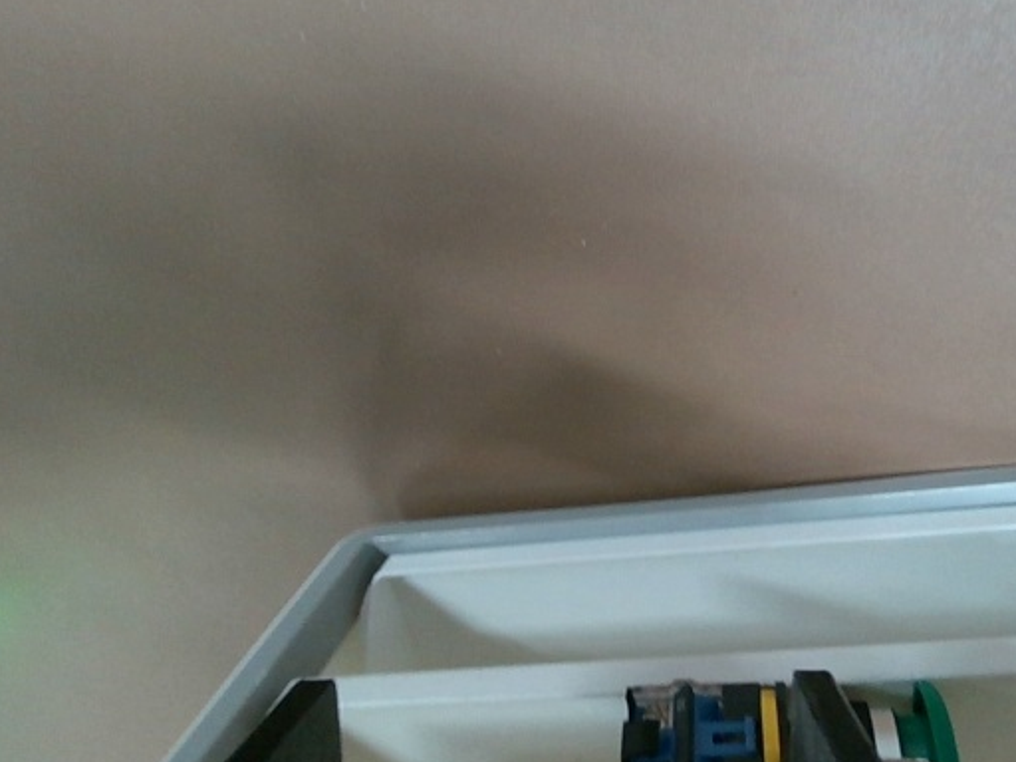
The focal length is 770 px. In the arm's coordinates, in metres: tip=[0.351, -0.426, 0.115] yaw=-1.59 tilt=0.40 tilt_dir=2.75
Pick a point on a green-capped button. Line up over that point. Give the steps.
Green-capped button: at (717, 753)
Going straight down, the gripper lands at: (639, 430)
Error right in the picture ~ 0.031 m
Error up in the picture ~ -0.019 m
Picture right, in the arm's axes = (cos(yaw), sin(yaw)) = (cos(-1.59), sin(-1.59)) = (-0.019, -1.000)
Picture up, in the arm's axes = (-sin(yaw), cos(yaw)) = (1.000, -0.019)
Move = error right * picture right + error up * picture up = 0.031 * (-0.019, -1.000) + (-0.019) * (1.000, -0.019) = (-0.020, -0.031) m
Target = tip + move = (0.351, -0.426) + (-0.020, -0.031) = (0.331, -0.457) m
Length of the move = sqrt((-0.020)**2 + (-0.031)**2) = 0.037 m
Lined up before the move (within 0.02 m)? 0.037 >= 0.02, so no
